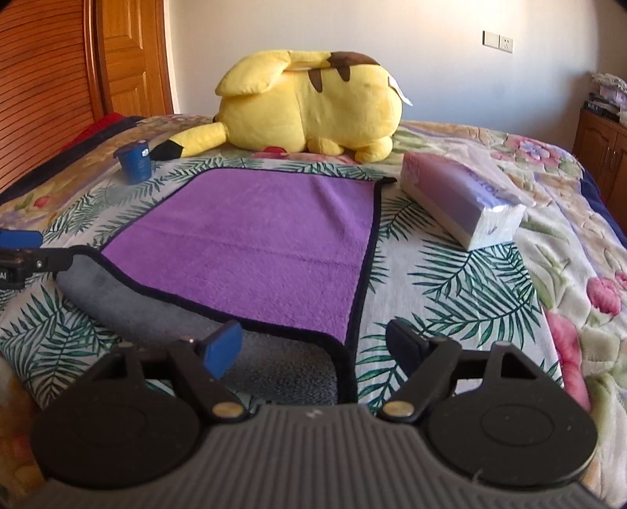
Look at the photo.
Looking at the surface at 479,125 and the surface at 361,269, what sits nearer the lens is the surface at 361,269.
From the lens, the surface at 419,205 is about 347 mm away.
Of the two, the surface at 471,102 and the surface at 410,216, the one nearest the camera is the surface at 410,216.
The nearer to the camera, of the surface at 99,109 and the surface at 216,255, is the surface at 216,255.
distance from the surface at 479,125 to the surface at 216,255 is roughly 1527 mm
